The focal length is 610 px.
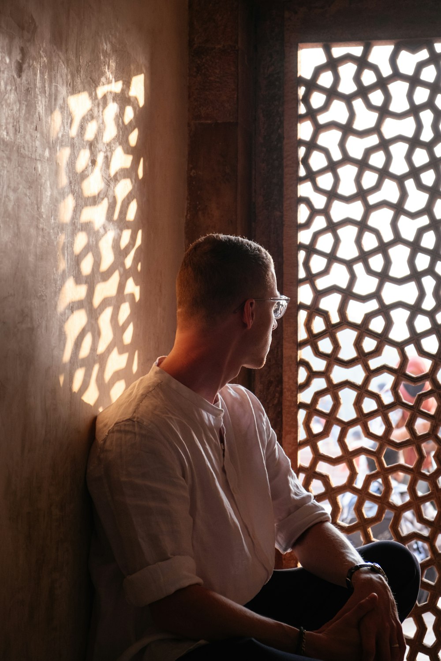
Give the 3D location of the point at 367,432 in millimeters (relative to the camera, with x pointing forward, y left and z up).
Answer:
(2555, -619, -429)

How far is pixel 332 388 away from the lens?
2.61 m

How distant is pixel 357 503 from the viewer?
255 cm

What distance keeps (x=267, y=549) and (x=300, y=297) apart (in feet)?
4.03

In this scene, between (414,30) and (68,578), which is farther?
(414,30)

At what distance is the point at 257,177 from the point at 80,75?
1.31 m

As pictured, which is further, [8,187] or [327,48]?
[327,48]

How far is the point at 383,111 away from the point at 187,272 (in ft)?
4.41

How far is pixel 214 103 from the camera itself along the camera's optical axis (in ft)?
8.58

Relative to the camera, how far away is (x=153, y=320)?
2.19 m

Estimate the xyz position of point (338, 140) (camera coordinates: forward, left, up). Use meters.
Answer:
(2.65, -0.52, 0.83)

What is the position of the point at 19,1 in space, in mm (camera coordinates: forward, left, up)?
(1220, 404, 662)

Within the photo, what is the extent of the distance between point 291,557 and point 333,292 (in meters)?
1.15

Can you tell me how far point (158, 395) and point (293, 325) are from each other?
1.15 m

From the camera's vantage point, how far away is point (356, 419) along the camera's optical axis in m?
2.57

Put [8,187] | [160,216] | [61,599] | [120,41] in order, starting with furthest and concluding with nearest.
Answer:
1. [160,216]
2. [120,41]
3. [61,599]
4. [8,187]

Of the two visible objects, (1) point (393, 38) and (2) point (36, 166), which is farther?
(1) point (393, 38)

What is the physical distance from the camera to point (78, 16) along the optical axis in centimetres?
153

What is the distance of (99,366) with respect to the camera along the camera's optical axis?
5.51 feet

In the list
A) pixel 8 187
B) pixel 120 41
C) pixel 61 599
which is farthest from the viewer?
pixel 120 41

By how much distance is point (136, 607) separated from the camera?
154 cm

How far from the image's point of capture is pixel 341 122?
2658 millimetres

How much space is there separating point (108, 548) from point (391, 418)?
1458 millimetres
